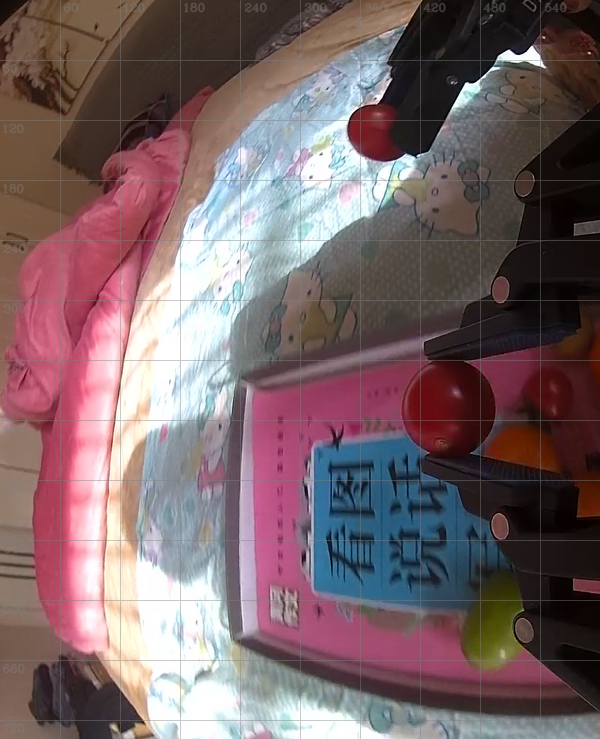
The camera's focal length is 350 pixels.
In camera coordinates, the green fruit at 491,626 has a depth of 11.1cm.
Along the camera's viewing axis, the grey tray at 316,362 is 25.9cm out.
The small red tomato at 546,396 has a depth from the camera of 14.3cm.
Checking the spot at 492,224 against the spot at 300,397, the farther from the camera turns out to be the spot at 300,397.
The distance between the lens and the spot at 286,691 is 19.3cm.
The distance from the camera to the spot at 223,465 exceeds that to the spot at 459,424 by 24.4cm.
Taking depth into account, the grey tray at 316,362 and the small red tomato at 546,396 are 15.9cm apart.
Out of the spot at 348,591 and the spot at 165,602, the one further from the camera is the spot at 165,602.
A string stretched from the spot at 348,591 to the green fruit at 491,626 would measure 11.3cm.
